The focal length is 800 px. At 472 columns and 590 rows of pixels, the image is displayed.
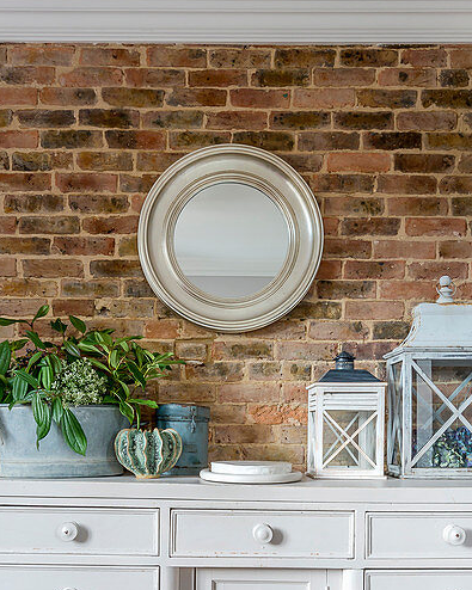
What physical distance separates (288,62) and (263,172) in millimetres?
403

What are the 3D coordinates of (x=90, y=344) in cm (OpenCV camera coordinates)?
(-46, 16, 254)

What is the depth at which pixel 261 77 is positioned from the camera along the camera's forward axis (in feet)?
9.60

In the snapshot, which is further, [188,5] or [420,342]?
[188,5]

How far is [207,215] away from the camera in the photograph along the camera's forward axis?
2.82 meters

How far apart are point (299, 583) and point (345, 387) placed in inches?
23.8

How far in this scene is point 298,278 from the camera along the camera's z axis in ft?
9.10

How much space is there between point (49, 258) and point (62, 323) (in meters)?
0.27

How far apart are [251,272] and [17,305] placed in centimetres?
83

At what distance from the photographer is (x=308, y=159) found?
2883 millimetres

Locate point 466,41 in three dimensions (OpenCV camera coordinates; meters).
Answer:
(0.79, -0.86, 2.94)

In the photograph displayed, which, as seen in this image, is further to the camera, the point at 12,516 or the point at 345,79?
the point at 345,79

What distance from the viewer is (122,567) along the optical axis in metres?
2.15

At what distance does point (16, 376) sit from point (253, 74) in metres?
1.34

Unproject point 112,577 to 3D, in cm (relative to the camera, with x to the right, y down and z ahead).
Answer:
(-35, 79, 215)

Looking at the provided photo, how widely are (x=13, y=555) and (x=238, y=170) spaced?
4.84ft

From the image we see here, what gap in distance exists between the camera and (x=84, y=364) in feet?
8.03

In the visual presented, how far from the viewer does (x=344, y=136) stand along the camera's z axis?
2.90 meters

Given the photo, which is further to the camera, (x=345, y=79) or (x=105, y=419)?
(x=345, y=79)

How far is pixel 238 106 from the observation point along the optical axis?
2.91m

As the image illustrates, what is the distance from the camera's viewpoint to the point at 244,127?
290 cm
